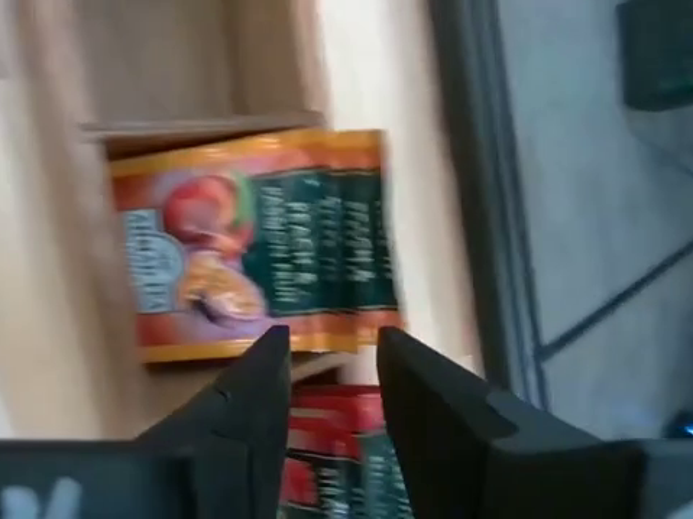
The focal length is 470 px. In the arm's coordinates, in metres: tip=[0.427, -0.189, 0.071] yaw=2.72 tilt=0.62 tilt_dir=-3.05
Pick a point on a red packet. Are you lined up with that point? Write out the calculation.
Red packet: at (324, 447)
Spot straight below the gripper: (258, 316)
Error right in the image ≈ 0.010 m
Error up in the image ≈ -0.035 m
Image right, in the arm's axes = (cos(yaw), sin(yaw)) = (cos(2.72), sin(2.72)) = (-0.912, 0.409)
Image up, in the arm's axes = (-sin(yaw), cos(yaw)) = (-0.409, -0.912)
Move = error right * image right + error up * image up = 0.010 * (-0.912, 0.409) + (-0.035) * (-0.409, -0.912) = (0.005, 0.036) m
Target = tip + move = (0.427, -0.189) + (0.005, 0.036) = (0.432, -0.153) m
Distance to move = sqrt(0.005^2 + 0.036^2) = 0.036 m
Lined up (within 0.02 m)? 0.036 >= 0.02, so no
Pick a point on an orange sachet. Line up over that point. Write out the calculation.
Orange sachet: at (252, 245)
Spot straight below the gripper: (258, 316)
Error right in the image ≈ -0.002 m
Error up in the image ≈ 0.021 m
Image right, in the arm's axes = (cos(yaw), sin(yaw)) = (cos(2.72), sin(2.72)) = (-0.912, 0.409)
Image up, in the arm's axes = (-sin(yaw), cos(yaw)) = (-0.409, -0.912)
Move = error right * image right + error up * image up = -0.002 * (-0.912, 0.409) + 0.021 * (-0.409, -0.912) = (-0.007, -0.020) m
Target = tip + move = (0.427, -0.189) + (-0.007, -0.020) = (0.420, -0.209) m
Distance to move = sqrt((-0.007)^2 + (-0.020)^2) = 0.021 m
Already lined up (within 0.02 m)? 0.021 >= 0.02, so no
